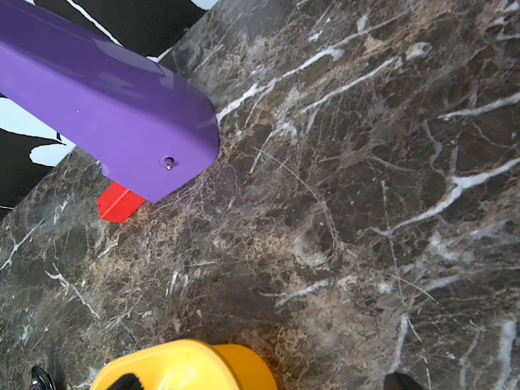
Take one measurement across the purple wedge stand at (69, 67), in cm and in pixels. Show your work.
Physical size ≈ 7.7 cm
Endpoints: (37, 117), (92, 33)
Size in the image = √((92 − 37)² + (117 − 33)²) = 100 px
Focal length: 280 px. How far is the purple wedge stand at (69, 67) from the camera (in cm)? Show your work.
Distance = focal length × physical size / size in the image = 280 × 7.7 / 100 = 21.6 cm
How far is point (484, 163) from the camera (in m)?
0.179
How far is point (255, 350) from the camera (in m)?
0.235
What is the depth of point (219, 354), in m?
0.178
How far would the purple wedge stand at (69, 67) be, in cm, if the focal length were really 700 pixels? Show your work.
Distance = focal length × physical size / size in the image = 700 × 7.7 / 100 = 53.9 cm
